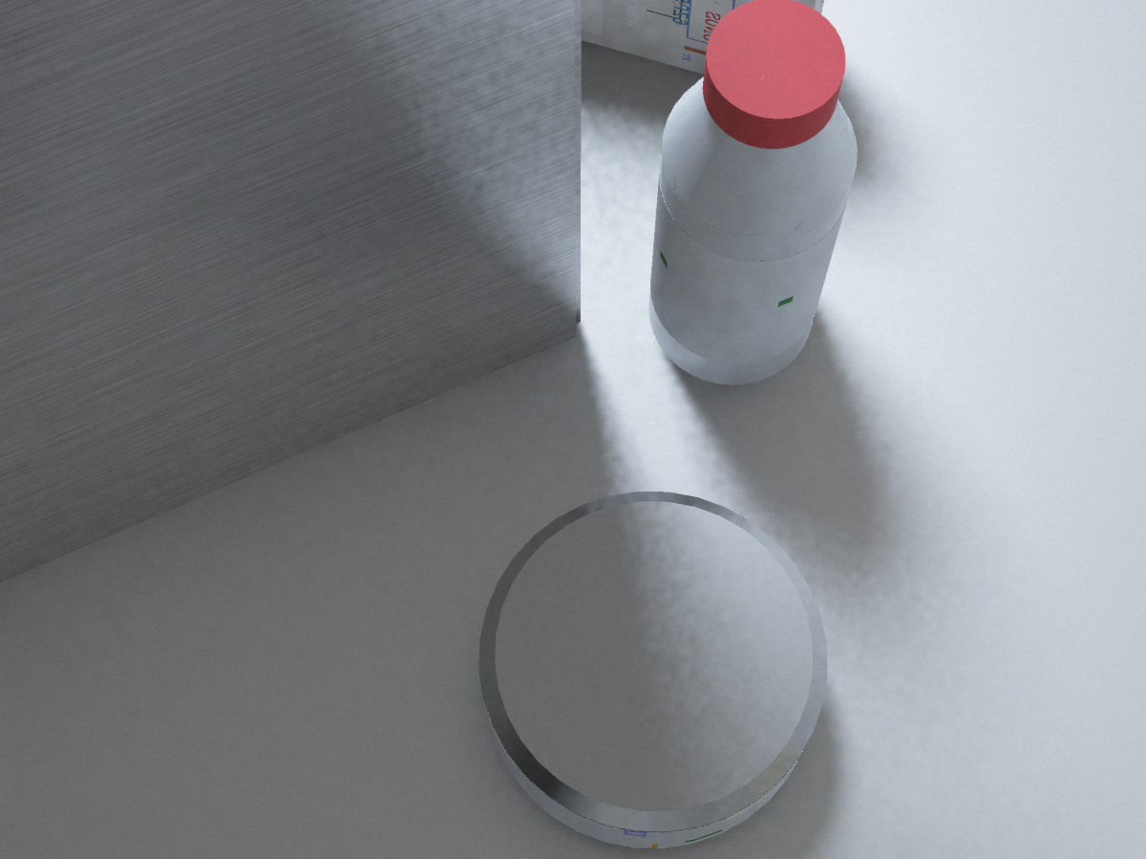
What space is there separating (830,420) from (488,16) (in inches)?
7.56

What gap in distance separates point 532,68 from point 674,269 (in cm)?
9.8

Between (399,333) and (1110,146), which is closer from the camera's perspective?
(399,333)

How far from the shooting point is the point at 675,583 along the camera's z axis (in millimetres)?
466

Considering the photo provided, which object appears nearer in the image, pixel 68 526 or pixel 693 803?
pixel 693 803

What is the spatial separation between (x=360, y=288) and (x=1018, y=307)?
194mm

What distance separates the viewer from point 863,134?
550 millimetres

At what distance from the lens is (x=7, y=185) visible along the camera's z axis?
0.345 meters

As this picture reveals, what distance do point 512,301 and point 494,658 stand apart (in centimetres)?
9.3

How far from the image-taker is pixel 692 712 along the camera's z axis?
1.492ft

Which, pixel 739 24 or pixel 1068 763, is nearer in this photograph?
pixel 739 24

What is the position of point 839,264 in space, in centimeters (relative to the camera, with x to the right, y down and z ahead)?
(7.5, -4.6, 53.5)

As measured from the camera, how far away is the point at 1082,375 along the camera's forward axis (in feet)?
1.716

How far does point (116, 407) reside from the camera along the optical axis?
1.450 ft

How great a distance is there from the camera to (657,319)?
0.515 m

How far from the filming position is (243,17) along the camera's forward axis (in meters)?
0.331

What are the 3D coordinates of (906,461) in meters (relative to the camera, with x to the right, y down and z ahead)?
(0.090, 0.009, 0.514)
